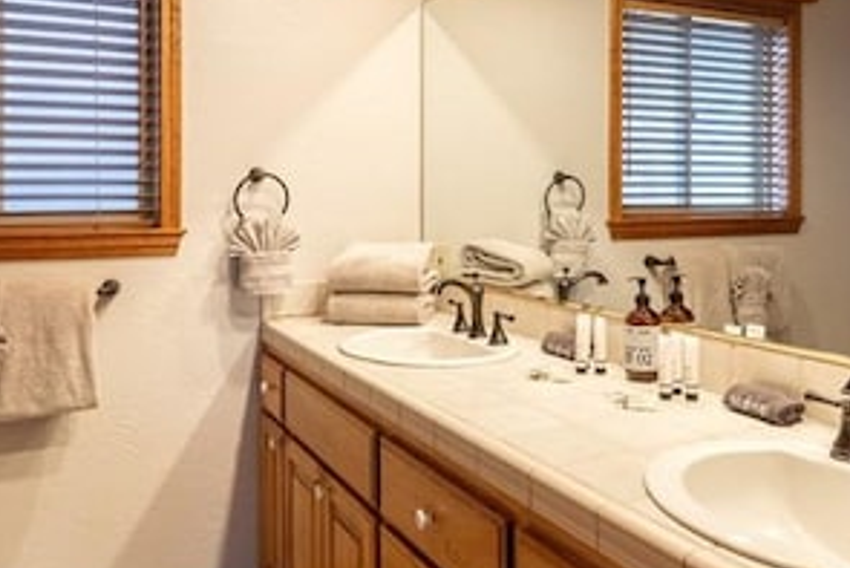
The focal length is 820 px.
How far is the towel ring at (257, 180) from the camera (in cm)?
241.4
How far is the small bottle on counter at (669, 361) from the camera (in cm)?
155.1
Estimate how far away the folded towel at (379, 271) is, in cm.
233.6
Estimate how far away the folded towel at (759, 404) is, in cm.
137.0
